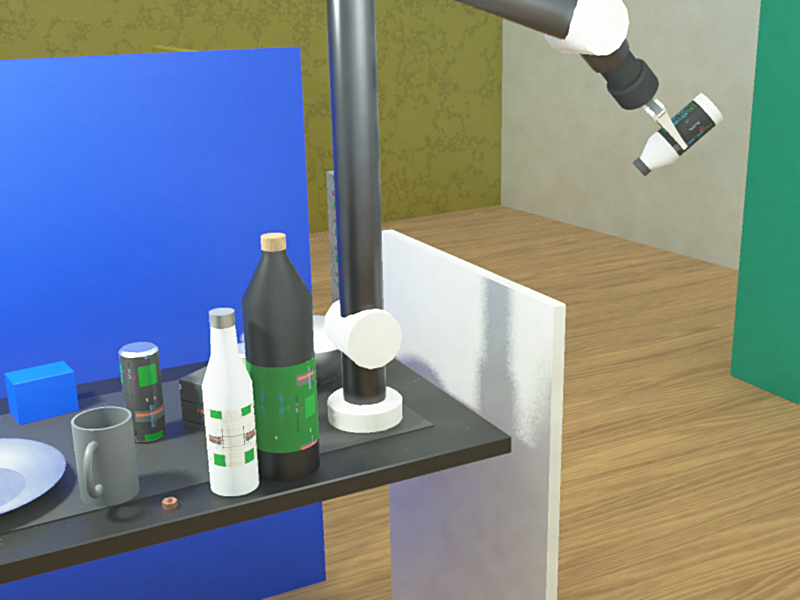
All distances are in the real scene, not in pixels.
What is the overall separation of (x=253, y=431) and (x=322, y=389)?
1.095 ft

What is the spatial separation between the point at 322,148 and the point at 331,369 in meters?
4.003

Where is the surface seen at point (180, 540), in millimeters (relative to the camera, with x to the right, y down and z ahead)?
(-452, 495, 2046)

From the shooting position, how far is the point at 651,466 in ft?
8.985

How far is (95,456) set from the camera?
119.5 cm

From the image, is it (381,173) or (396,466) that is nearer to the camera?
(396,466)

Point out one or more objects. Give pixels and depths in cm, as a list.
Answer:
- can (143, 390): 135.9 cm
- bottle (281, 365): 122.2 cm

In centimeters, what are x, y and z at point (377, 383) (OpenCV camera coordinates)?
(-3.2, 11.8, 140.4)

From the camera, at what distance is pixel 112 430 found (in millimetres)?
1193

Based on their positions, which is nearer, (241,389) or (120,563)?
(241,389)

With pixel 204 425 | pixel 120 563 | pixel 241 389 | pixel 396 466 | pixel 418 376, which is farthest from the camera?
pixel 120 563

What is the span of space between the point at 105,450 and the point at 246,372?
19.1cm

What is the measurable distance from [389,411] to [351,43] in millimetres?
504

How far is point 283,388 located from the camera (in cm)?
123.1

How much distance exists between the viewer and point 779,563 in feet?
7.435

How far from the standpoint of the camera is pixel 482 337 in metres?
1.539

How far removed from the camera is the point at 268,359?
48.05 inches

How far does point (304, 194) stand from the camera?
1976 mm
